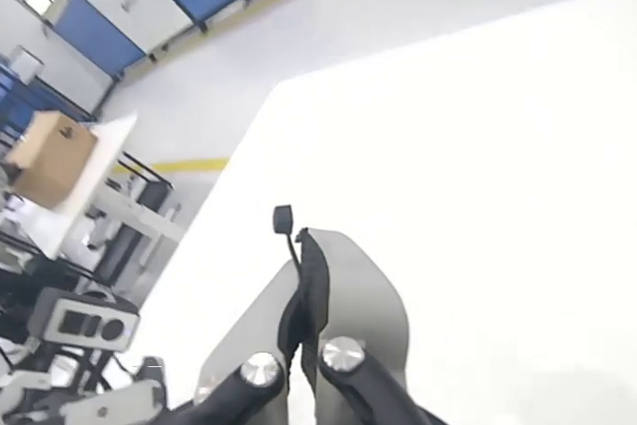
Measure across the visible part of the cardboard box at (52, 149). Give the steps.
Real span ≈ 34.4 cm
Edges: (25, 197), (70, 119)
Apparent span = √((70 - 25)² + (197 - 119)²) = 90 px
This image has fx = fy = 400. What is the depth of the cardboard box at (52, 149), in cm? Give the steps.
Distance from the camera = focal length · real span / apparent span = 400 · 34.4 / 90 = 152.9 cm
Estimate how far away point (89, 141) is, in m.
1.581
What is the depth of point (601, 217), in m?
0.259
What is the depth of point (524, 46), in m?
0.363
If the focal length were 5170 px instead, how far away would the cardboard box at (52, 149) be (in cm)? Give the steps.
Distance from the camera = focal length · real span / apparent span = 5170 · 34.4 / 90 = 1976.1 cm
